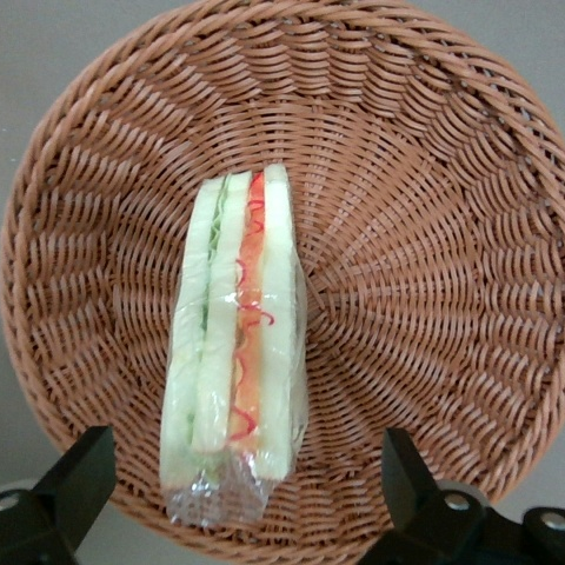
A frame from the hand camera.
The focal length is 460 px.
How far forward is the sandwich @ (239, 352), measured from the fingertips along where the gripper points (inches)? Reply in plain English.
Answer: The sandwich @ (239, 352) is 0.7 in ahead.
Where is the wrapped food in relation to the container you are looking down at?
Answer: inside the basket
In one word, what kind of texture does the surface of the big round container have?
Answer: woven
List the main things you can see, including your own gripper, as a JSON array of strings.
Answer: ["wicker basket", "wrapped sandwich", "black gripper fingers"]
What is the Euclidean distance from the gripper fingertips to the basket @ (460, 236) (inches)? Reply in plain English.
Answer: About 6.3 in.
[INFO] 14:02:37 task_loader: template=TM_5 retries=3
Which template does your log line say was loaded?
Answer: TM_5
